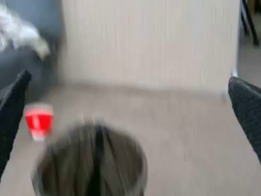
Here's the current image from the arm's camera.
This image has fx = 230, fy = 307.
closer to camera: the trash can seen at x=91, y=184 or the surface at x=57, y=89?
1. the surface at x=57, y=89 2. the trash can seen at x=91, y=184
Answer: 2
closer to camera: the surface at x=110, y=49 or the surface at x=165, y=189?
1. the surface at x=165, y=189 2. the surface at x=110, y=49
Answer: 1
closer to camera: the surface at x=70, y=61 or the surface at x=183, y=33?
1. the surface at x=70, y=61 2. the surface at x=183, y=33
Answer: 2
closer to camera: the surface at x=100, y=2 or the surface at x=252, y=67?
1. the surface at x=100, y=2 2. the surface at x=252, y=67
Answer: 1
